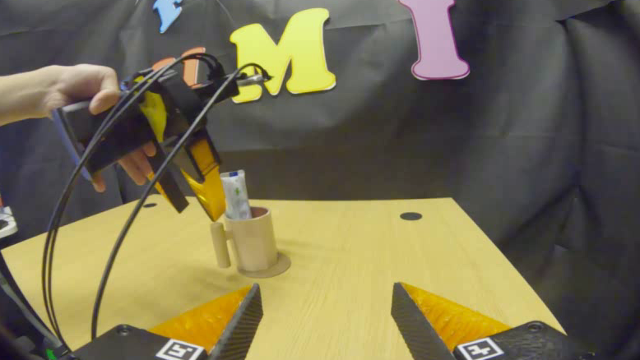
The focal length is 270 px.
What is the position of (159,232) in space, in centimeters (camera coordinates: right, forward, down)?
(-41.1, 57.4, 15.3)

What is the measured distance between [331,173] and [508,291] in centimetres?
56.7

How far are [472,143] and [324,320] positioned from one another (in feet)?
1.934

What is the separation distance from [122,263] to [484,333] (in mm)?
575

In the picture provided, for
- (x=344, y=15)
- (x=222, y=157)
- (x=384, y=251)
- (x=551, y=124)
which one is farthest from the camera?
(x=222, y=157)

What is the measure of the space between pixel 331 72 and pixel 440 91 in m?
0.295

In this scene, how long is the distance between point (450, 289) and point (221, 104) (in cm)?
84.7

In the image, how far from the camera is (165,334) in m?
0.080

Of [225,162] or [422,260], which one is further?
[225,162]

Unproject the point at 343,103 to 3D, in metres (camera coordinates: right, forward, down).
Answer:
(0.061, 0.668, -0.229)

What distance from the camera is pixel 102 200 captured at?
962mm

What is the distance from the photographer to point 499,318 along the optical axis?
0.208 m

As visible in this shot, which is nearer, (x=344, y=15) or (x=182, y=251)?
(x=182, y=251)

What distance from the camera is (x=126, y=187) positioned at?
1.047 metres

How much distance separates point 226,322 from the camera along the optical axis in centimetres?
10.2

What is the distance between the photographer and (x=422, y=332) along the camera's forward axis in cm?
9.1

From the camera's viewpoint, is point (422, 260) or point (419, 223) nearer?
point (422, 260)

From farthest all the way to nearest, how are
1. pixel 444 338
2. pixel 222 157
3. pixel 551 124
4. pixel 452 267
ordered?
pixel 222 157 > pixel 551 124 > pixel 452 267 > pixel 444 338

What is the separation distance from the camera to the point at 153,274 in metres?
0.365

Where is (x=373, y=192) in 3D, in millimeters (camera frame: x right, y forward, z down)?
(150, 725, 41)

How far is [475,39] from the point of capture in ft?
1.691

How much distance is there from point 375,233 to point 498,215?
15.70 inches

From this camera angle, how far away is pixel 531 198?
564mm
